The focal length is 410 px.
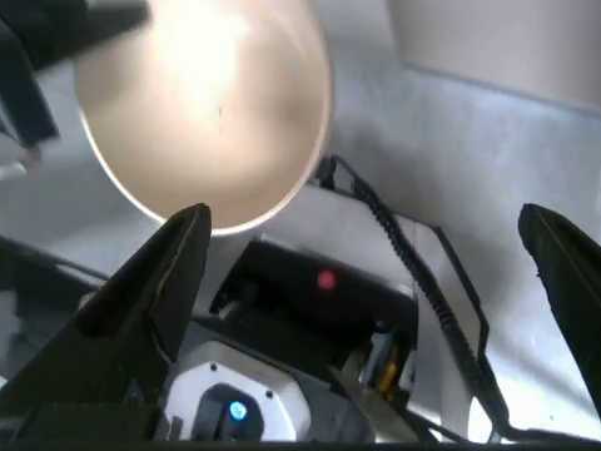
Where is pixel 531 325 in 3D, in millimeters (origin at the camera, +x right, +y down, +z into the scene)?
(413, 179, 695)

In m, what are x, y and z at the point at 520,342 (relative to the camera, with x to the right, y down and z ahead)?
(0.396, 0.212, 0.703)

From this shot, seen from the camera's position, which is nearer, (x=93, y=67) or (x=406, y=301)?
(x=93, y=67)

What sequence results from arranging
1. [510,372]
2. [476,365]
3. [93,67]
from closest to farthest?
[93,67], [476,365], [510,372]

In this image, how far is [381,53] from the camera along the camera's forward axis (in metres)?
0.623

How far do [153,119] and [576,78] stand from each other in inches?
24.19

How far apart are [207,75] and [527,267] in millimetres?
649

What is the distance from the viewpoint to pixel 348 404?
377 mm

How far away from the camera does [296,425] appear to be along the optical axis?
38.9 cm

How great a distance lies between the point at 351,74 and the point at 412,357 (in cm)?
55.0

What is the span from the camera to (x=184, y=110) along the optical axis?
29.2 cm

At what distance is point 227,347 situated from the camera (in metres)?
0.428

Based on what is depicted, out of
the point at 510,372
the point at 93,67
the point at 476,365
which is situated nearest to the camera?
the point at 93,67

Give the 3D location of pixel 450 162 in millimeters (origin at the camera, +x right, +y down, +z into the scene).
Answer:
(282, -119, 747)

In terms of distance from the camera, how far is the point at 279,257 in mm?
608

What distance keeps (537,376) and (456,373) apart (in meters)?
0.281

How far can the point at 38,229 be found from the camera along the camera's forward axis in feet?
2.317

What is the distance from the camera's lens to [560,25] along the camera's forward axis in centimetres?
58.3

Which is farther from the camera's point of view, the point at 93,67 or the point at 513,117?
the point at 513,117

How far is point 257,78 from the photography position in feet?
0.935

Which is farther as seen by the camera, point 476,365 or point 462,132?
point 462,132

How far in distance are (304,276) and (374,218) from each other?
133 mm
